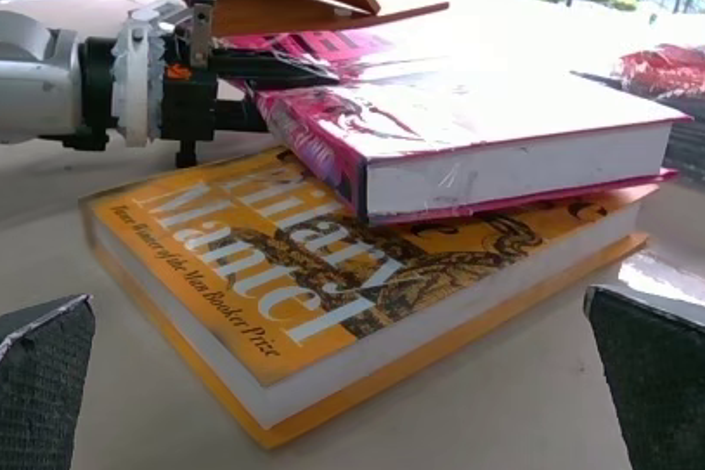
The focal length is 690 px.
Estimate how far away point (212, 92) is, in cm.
36.2
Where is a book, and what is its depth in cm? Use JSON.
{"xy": [411, 146], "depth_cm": 27.3}
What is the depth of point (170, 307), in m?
0.277
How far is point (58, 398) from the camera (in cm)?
8.5
